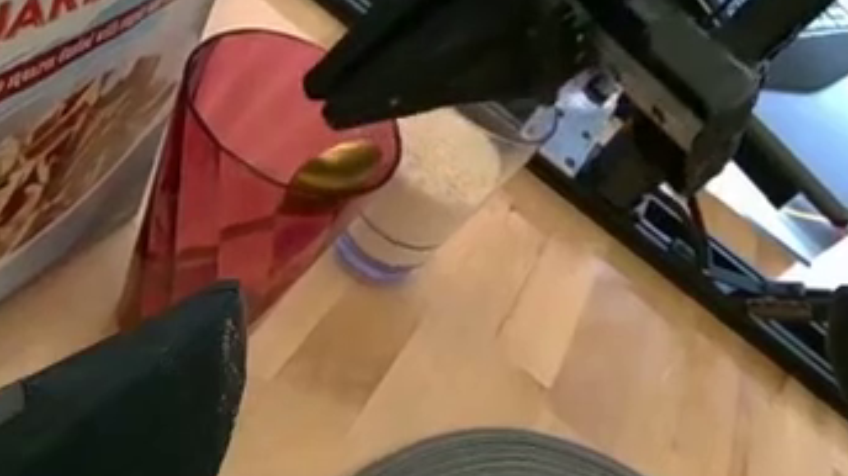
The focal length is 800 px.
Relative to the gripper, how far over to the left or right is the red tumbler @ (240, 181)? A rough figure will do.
9 centimetres to the left
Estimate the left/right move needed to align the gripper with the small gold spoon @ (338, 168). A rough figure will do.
6 centimetres to the left
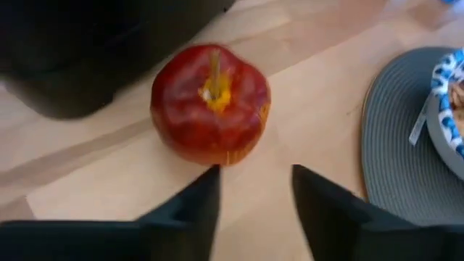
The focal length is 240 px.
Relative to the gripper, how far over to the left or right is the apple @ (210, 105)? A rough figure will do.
2 centimetres to the left
